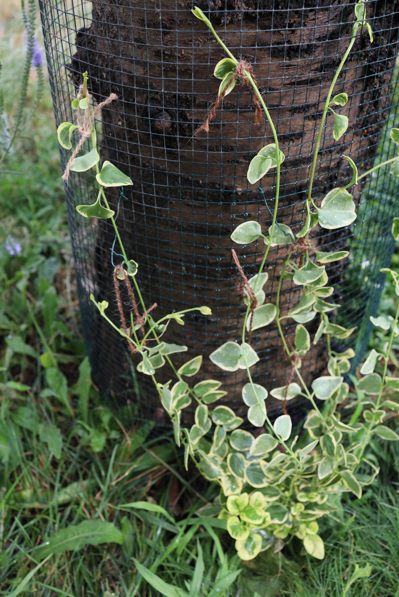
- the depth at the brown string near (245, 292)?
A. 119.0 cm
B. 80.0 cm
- B.
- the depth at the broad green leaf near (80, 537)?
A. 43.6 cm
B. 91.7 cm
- B.
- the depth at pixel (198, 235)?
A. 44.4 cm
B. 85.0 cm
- B.
